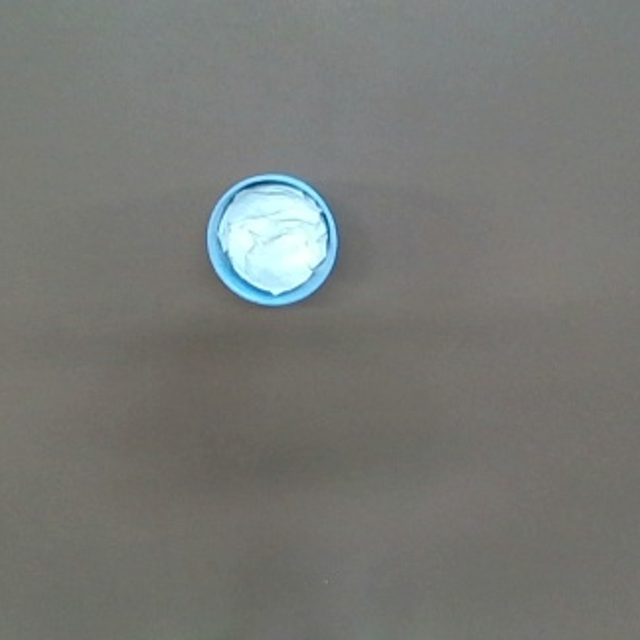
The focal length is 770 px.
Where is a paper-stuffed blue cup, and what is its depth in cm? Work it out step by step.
Location: (273, 228)
Edges: (272, 174), (272, 305)
Apparent size = 305 - 174 = 131 px
Real size: about 8.0 cm
Depth = focal length * real size / apparent size = 770 * 8.0 / 131 = 47.0 cm
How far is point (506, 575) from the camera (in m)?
0.680
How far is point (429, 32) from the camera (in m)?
0.520
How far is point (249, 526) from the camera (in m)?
0.653
